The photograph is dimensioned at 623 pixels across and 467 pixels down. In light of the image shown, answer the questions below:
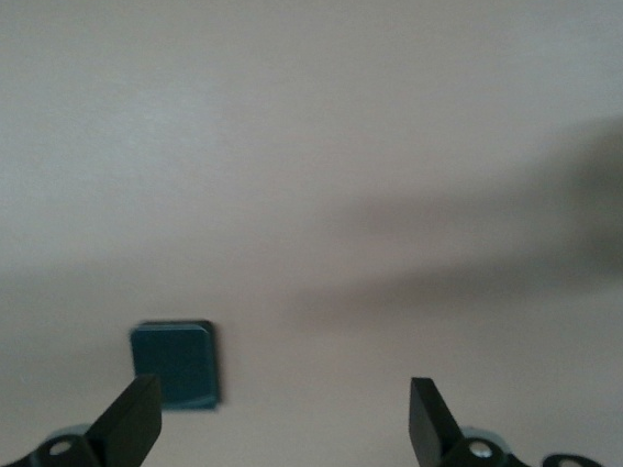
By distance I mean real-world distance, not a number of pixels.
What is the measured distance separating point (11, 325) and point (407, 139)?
398mm

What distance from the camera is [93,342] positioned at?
396 millimetres

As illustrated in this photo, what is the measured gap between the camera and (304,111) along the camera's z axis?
34.8 cm

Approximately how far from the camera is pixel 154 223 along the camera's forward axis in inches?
14.67

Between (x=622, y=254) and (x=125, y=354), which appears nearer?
(x=622, y=254)

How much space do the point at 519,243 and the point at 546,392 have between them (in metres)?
0.142

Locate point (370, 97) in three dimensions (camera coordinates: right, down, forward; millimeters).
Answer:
(48, -110, 343)

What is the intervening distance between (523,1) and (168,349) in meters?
0.410

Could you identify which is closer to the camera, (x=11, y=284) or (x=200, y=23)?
(x=200, y=23)

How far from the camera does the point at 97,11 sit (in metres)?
0.345

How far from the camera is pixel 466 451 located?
0.104 metres

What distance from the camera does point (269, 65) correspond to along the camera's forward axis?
13.52 inches

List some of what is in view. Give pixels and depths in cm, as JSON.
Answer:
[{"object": "phone", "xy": [178, 362], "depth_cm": 38.1}]

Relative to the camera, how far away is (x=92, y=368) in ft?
1.314

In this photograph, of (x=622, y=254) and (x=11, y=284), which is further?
(x=11, y=284)

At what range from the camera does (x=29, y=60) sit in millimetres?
355

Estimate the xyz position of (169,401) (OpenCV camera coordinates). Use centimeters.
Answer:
(-13.0, 15.4, 38.9)

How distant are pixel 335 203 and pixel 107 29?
0.236 metres
